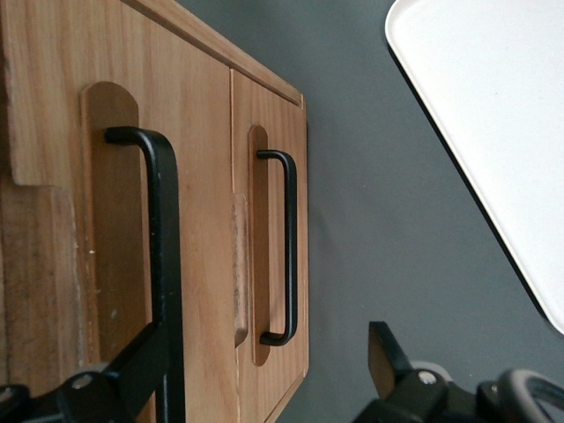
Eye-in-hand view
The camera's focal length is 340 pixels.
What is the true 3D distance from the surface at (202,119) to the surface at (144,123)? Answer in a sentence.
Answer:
A string stretched from the surface at (202,119) to the surface at (144,123) would measure 51 mm.
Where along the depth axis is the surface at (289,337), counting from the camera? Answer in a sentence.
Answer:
The camera sees the surface at (289,337) at a depth of 291 mm.
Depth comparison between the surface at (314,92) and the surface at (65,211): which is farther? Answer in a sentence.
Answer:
As for the surface at (314,92) and the surface at (65,211), the farther away is the surface at (314,92).
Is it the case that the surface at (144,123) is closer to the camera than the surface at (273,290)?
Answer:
Yes.
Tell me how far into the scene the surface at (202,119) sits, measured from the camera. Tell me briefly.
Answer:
The surface at (202,119) sits 221 mm from the camera.
